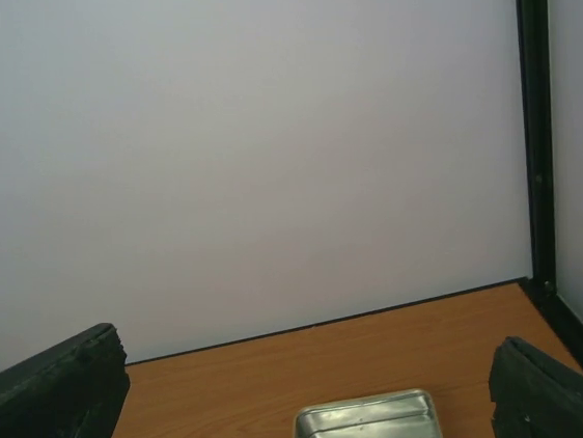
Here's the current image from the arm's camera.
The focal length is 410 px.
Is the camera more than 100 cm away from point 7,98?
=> No.
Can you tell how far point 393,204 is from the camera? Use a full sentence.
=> Point 393,204 sits 69.4 cm from the camera.
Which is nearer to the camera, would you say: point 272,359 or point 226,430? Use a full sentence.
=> Between point 226,430 and point 272,359, the nearer to the camera turns out to be point 226,430.
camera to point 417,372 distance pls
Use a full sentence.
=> The photo places point 417,372 at a depth of 61.1 cm.
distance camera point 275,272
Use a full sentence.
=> The distance between the lens and point 275,272 is 76.8 cm.
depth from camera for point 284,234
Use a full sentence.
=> The camera is separated from point 284,234 by 72.9 cm.
